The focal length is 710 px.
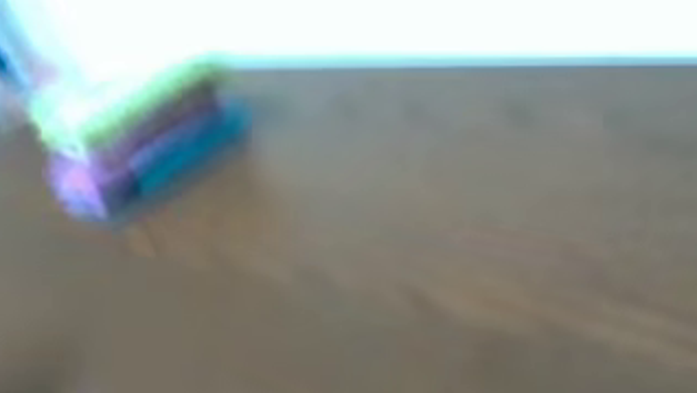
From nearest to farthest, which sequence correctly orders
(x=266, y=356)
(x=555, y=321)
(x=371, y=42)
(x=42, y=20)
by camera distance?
(x=555, y=321) → (x=266, y=356) → (x=371, y=42) → (x=42, y=20)

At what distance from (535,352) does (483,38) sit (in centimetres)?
45.1

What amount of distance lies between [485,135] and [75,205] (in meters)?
0.40

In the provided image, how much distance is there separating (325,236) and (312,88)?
0.30m

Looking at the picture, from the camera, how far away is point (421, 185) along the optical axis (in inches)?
21.92

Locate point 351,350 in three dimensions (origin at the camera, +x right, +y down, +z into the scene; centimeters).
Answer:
(0.4, 9.1, 42.7)

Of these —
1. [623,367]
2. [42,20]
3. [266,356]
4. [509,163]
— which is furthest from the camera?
[42,20]

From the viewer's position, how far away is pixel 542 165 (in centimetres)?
52.6

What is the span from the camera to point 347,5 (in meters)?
0.84

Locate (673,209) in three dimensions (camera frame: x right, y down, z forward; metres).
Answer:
(0.210, 0.009, 0.433)

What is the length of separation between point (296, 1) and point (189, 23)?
212mm

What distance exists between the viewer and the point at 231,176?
0.68 m

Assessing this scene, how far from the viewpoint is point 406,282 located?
46.2 centimetres

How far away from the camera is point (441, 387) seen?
37.7 centimetres

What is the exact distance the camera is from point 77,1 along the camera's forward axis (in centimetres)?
116.1

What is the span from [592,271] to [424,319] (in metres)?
0.11

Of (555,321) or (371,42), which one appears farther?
(371,42)

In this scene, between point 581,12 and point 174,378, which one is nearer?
point 174,378

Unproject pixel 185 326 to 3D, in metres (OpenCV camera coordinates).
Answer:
(-0.108, 0.087, 0.503)

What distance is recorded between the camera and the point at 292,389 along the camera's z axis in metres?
0.42

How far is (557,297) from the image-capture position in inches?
15.85

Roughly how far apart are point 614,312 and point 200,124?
1.510 feet

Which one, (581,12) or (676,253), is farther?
(581,12)
